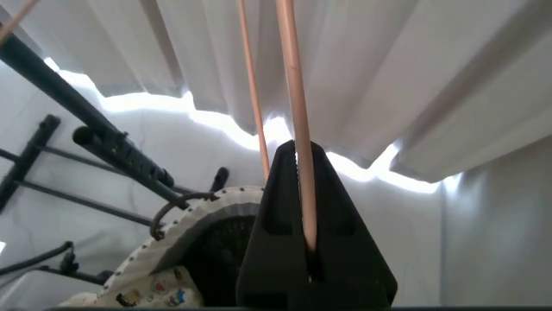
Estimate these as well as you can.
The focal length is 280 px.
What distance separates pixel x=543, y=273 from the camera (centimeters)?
It's roughly 69.6 centimeters from the lens.

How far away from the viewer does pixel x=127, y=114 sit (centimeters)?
Approximately 112.6 centimeters.

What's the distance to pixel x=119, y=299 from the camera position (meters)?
About 0.551 meters from the camera.

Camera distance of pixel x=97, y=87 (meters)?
I'd say 1.077 meters.

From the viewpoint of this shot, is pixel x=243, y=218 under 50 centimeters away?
No.

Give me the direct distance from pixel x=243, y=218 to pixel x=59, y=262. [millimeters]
Roughly 651 millimeters in a straight line.

